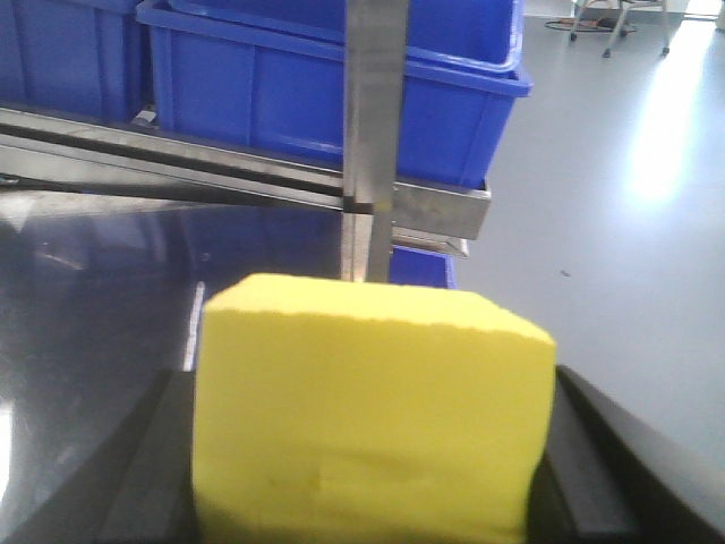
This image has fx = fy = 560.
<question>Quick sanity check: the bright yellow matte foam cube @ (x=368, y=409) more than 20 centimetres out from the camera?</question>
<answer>Nope</answer>
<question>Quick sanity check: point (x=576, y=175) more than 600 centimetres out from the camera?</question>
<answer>Nope</answer>
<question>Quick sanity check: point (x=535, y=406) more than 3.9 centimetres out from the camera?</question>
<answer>Yep</answer>
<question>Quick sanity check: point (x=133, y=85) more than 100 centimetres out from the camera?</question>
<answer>Nope</answer>
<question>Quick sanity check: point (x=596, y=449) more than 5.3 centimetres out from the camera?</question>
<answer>Yep</answer>
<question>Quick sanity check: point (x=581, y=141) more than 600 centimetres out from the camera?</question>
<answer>Nope</answer>
